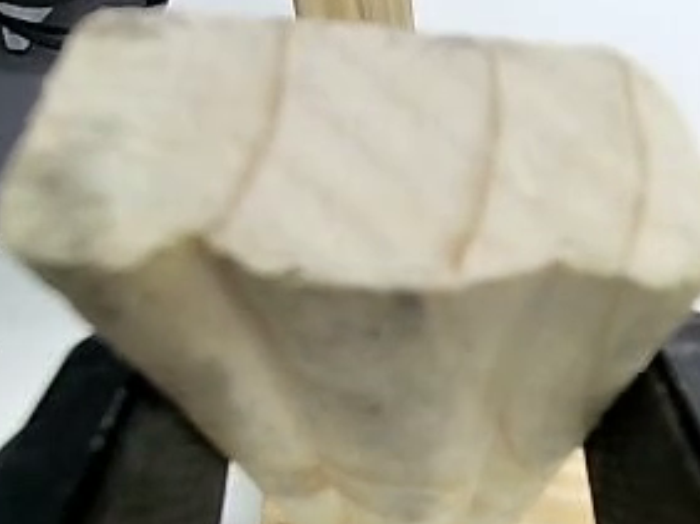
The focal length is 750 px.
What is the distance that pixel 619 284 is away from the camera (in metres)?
0.054

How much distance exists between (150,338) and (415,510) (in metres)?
0.045

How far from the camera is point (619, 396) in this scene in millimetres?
72

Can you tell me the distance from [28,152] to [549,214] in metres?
0.038

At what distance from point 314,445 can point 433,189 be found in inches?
1.28

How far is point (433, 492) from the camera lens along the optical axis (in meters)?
0.085

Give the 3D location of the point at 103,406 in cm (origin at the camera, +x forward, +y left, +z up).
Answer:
(6.9, 2.1, -1.2)

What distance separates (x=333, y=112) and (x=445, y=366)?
22 millimetres

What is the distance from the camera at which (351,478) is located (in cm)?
8.2

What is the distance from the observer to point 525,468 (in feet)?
0.281

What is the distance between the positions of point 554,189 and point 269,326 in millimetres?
24

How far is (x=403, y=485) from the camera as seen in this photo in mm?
83

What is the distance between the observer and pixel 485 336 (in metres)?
0.059

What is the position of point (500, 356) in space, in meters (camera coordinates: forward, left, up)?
(0.061, -0.012, -0.008)

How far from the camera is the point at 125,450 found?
0.219 feet

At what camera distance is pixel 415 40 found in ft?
0.201

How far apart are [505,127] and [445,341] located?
0.057ft

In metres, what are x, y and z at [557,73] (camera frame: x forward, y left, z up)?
(0.060, -0.017, 0.015)
